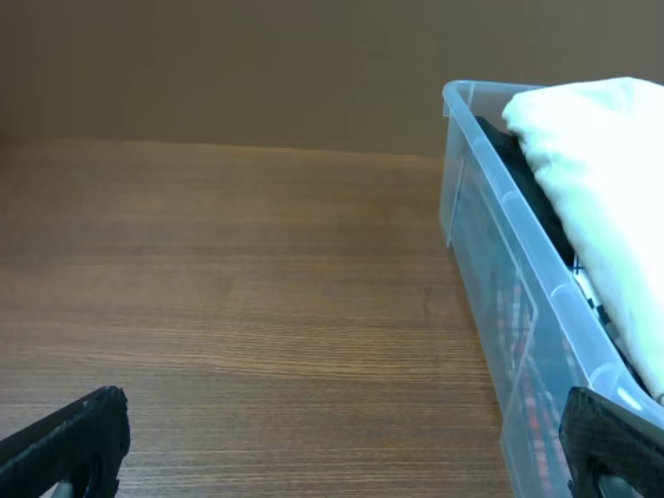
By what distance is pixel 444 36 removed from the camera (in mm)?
522

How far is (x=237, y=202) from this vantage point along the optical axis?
49.1 cm

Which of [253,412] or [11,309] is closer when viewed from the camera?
[253,412]

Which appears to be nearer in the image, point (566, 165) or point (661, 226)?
point (661, 226)

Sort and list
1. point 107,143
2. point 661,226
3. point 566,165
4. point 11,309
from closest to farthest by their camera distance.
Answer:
point 661,226 < point 566,165 < point 11,309 < point 107,143

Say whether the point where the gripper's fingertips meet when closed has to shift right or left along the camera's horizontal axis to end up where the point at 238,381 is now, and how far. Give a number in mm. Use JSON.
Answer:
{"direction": "left", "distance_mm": 64}

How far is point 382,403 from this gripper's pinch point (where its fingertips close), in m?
0.21

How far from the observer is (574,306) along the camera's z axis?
17.7cm

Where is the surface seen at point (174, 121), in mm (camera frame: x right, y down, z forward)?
(-207, -169, 600)

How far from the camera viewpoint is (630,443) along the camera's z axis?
2.77 inches

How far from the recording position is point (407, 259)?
0.42 meters

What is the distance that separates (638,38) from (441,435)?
1.728ft

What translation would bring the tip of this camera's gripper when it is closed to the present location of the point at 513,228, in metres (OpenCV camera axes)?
(0.091, -0.044, 0.132)

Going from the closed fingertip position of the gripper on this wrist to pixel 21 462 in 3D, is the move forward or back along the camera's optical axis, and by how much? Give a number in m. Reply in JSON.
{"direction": "back", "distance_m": 0.028}

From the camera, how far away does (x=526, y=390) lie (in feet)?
0.78

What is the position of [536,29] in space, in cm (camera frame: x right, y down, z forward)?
(23.9, -25.6, 51.2)

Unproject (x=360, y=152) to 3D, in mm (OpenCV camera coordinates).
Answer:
(39, -131, 612)

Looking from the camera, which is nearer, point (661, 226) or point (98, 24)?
point (661, 226)

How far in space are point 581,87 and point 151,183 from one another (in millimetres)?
447

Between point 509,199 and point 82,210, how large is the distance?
416 millimetres

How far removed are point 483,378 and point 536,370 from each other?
0.282 ft

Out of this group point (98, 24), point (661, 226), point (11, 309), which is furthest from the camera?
point (98, 24)

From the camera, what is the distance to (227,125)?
600mm

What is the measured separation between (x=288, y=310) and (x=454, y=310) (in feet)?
0.44

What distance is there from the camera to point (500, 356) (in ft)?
0.93

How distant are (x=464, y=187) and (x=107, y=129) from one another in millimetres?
486

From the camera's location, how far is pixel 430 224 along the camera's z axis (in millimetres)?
468
